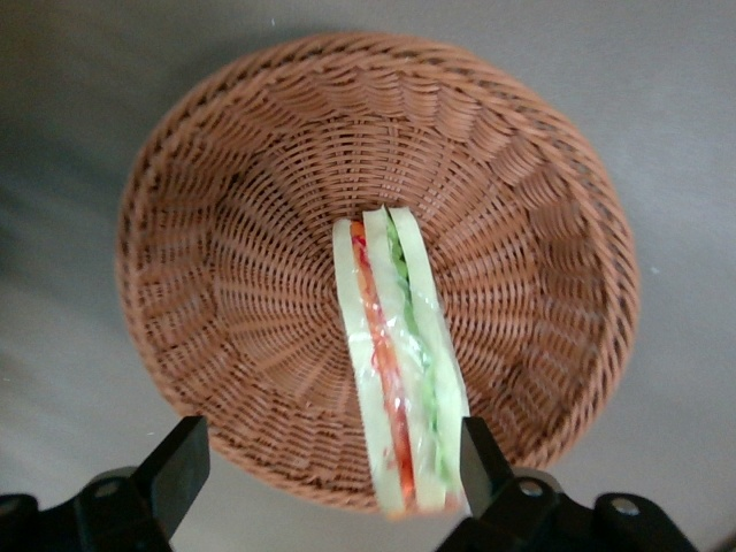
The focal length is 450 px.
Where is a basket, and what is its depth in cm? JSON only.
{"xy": [315, 131], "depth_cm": 25.6}
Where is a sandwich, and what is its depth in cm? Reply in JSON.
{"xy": [412, 399], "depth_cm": 20.9}
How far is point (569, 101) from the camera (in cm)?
24.1
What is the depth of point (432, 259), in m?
0.274
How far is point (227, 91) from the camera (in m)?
0.218
